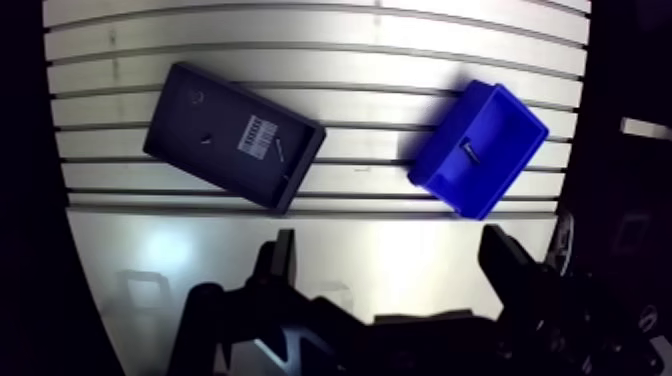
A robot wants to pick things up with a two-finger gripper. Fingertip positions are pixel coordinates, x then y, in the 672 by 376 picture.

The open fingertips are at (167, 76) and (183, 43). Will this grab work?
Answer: No

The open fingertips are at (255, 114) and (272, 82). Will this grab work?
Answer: Yes

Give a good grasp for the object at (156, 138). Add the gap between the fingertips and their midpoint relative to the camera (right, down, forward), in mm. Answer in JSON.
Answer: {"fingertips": [[248, 102], [257, 82]], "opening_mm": 28, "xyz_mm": [-85, -123, 460]}

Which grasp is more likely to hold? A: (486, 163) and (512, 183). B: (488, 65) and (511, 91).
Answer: A

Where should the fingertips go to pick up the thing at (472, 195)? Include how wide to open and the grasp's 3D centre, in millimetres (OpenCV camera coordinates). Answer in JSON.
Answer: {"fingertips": [[444, 109], [476, 131]], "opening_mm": 53, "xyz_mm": [172, -88, 446]}

